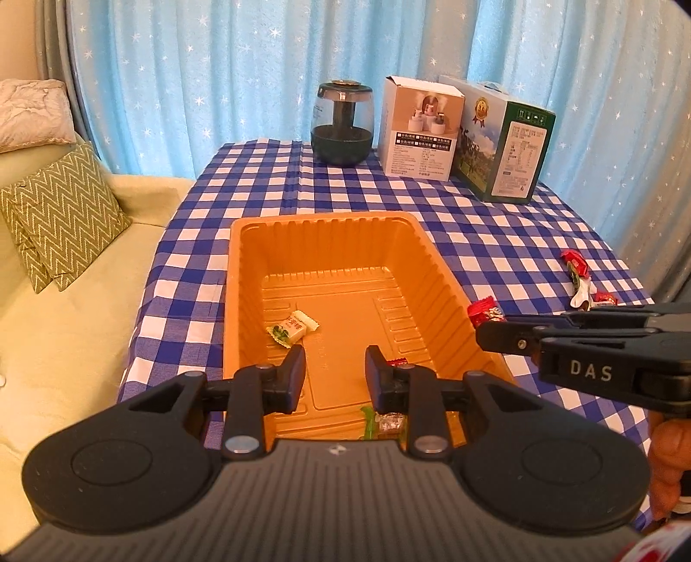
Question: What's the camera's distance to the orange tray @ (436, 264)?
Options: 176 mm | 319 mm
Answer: 319 mm

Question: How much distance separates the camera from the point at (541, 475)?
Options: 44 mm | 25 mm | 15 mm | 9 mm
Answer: 44 mm

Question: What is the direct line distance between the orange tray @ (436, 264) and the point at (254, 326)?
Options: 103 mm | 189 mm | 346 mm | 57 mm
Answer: 189 mm

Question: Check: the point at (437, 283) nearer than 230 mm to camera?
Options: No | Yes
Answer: No

